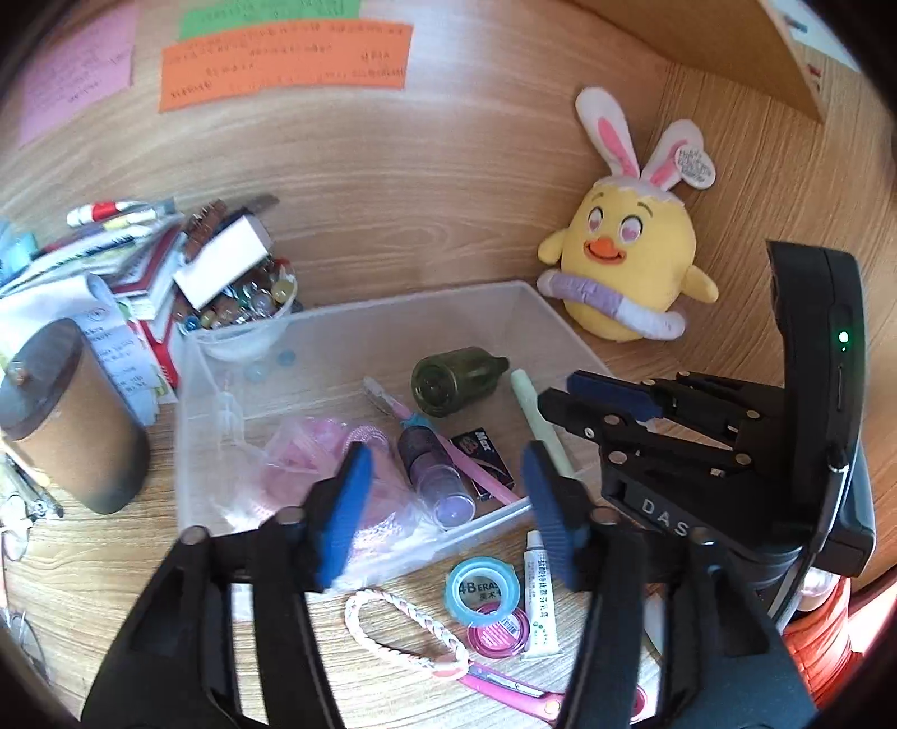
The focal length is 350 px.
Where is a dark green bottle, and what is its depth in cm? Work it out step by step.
Location: (447, 381)
Opposite edges: (449, 351), (470, 401)
Apparent size = sqrt((470 - 449)^2 + (401 - 351)^2) = 54 px
True size ≈ 3.8 cm
Distance from the camera = focal length * true size / apparent size = 350 * 3.8 / 54 = 24.6 cm
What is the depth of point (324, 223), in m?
0.28
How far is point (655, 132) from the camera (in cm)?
30.4
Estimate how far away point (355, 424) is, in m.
0.24
